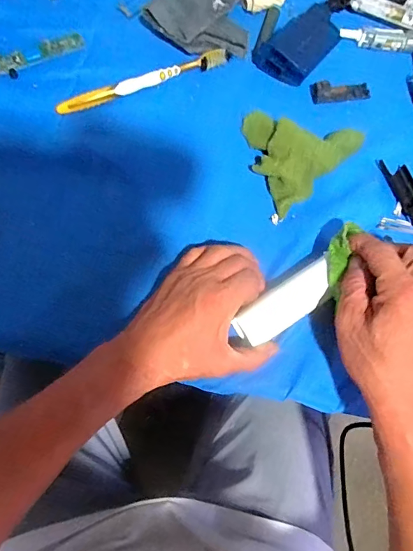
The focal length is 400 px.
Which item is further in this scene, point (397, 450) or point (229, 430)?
point (229, 430)

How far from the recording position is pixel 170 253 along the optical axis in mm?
376

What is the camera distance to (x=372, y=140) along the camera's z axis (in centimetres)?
40.9

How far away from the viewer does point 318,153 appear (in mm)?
373

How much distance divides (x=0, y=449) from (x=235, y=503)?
0.840 feet

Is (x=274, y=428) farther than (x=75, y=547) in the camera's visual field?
Yes

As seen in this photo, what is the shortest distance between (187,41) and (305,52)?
0.398 ft

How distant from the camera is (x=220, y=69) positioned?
1.428 feet

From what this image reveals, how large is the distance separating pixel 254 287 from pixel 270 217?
0.094 meters

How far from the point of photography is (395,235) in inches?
15.13

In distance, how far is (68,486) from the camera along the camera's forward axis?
44.6cm

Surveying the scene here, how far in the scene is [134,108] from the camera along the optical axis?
1.381 feet

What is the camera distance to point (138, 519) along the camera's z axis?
15.74 inches

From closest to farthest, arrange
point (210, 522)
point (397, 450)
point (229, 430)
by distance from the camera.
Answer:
point (397, 450), point (210, 522), point (229, 430)

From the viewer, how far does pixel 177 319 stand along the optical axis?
312 mm

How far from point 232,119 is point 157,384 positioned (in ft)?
0.915

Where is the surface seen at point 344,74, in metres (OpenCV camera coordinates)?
(0.147, -0.212, 0.435)

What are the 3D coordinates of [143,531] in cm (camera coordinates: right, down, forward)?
(-6.3, 26.0, 39.2)

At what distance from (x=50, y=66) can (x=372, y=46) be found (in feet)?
1.128

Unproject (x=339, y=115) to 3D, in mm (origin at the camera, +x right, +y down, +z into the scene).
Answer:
(140, -167, 426)

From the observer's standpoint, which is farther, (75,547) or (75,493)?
(75,493)

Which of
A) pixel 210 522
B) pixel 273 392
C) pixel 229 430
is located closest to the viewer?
pixel 273 392

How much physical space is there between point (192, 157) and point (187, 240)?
88mm
